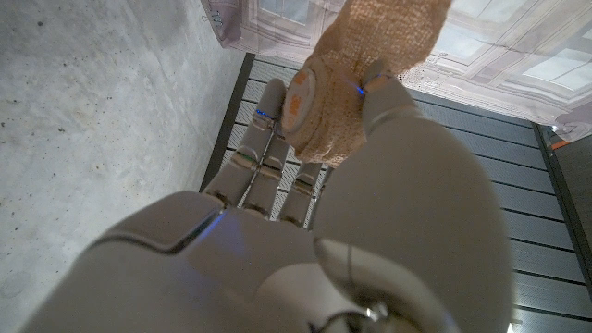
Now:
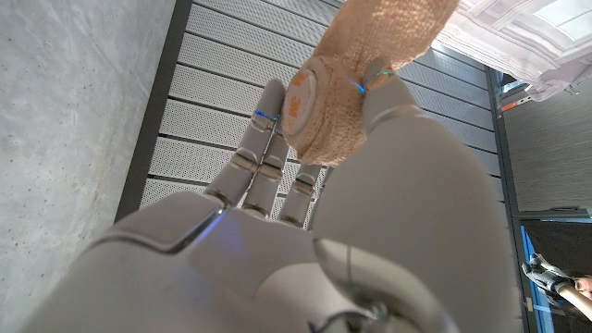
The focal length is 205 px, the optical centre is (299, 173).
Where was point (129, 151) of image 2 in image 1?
[196, 189]
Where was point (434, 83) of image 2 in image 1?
[465, 125]
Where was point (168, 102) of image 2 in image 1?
[226, 151]
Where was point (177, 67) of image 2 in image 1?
[234, 126]
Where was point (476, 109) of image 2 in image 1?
[522, 148]
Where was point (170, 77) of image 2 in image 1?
[229, 133]
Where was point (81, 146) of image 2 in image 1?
[170, 185]
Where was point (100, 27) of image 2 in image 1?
[191, 107]
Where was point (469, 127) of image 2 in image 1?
[513, 166]
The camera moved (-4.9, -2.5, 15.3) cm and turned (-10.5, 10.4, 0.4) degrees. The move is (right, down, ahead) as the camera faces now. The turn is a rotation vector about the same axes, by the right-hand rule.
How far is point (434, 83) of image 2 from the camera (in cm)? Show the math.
In image 1: (465, 125)
Lens distortion: small, but non-square pixels can throw off triangulation
Depth by eye ≈ 174.2 cm
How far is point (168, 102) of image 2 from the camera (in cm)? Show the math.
In image 1: (226, 151)
Lens distortion: small
With the camera's turn undone = (226, 151) rotated by (10.5, -10.4, -0.4) degrees = (176, 109)
Disparity in x = 176 - 168 = 8 px, too small to triangulate
Depth by eye ≈ 108.2 cm
